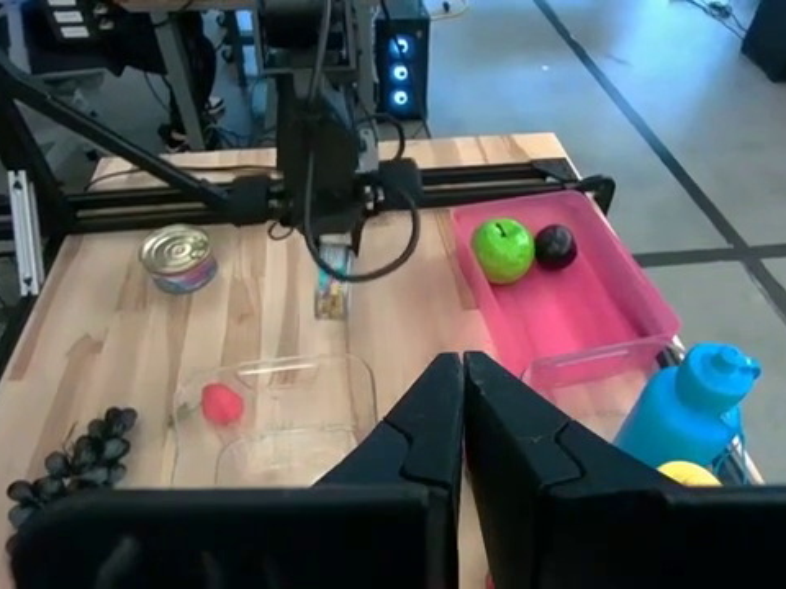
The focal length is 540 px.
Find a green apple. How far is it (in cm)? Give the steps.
Pixel: (501, 239)
Edges: (490, 219), (519, 276)
Span in pixels = √((519 − 490)² + (276 − 219)²) = 64 px
Real span ≈ 7.8 cm
Depth = focal length × real span / span in pixels = 540 × 7.8 / 64 = 65.8 cm
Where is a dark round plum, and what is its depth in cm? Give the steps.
Pixel: (552, 242)
Edges: (554, 224), (558, 268)
Span in pixels = √((558 − 554)² + (268 − 224)²) = 44 px
Real span ≈ 5.7 cm
Depth = focal length × real span / span in pixels = 540 × 5.7 / 44 = 70.0 cm
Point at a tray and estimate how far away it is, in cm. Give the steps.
Pixel: (585, 308)
Edges: (474, 294), (641, 269)
Span in pixels = √((641 − 474)² + (294 − 269)²) = 169 px
Real span ≈ 20.0 cm
Depth = focal length × real span / span in pixels = 540 × 20.0 / 169 = 63.9 cm
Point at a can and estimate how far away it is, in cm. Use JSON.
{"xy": [179, 260], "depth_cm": 64.0}
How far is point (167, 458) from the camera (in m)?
0.514
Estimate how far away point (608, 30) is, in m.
3.624
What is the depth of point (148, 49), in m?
1.637
